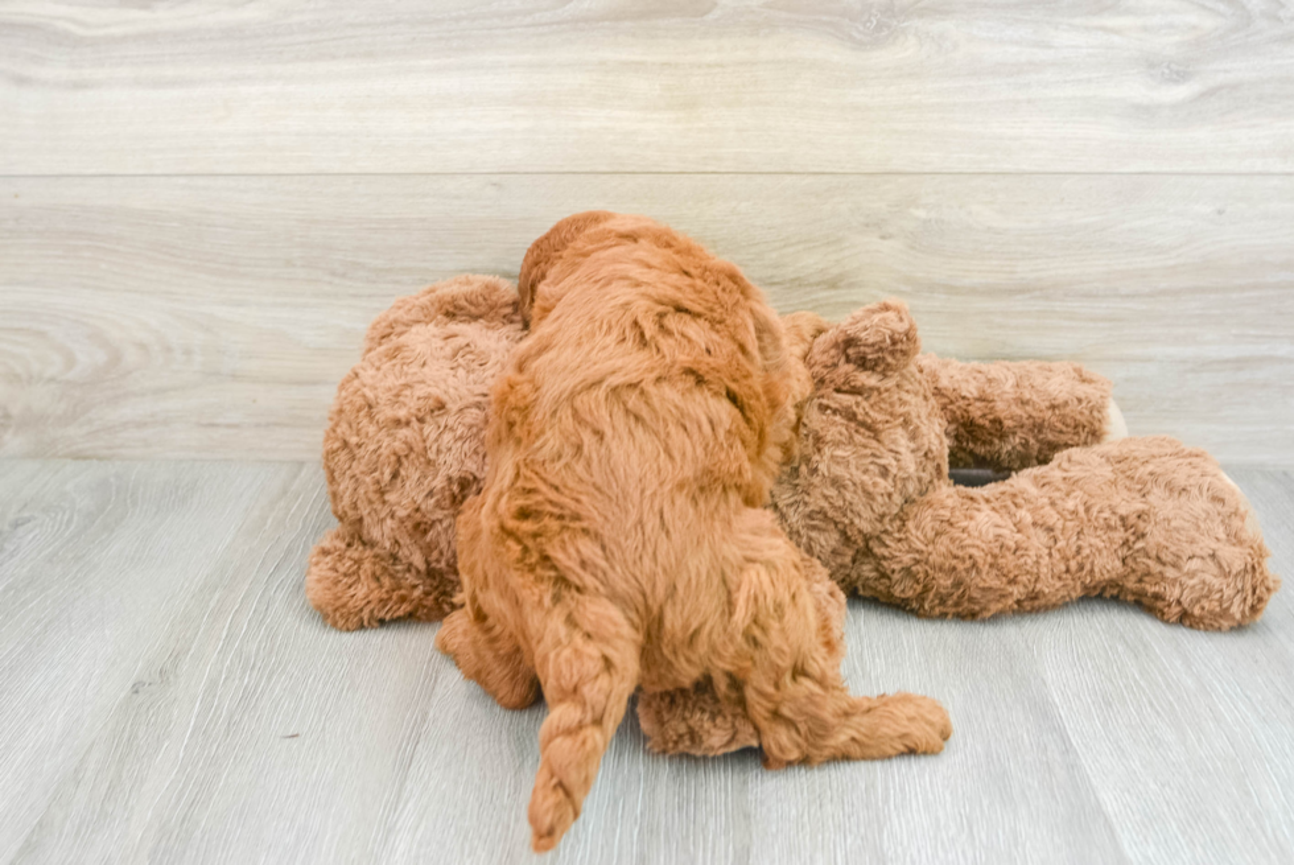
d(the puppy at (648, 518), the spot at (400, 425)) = 179 mm.
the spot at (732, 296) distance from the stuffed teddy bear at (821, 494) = 128 mm.
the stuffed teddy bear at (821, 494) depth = 581 mm.
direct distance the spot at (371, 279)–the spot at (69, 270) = 205 mm.
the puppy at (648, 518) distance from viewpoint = 466 mm.
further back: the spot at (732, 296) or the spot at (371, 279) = The spot at (371, 279).
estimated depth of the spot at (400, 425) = 583 mm.
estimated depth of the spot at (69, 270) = 731 mm.
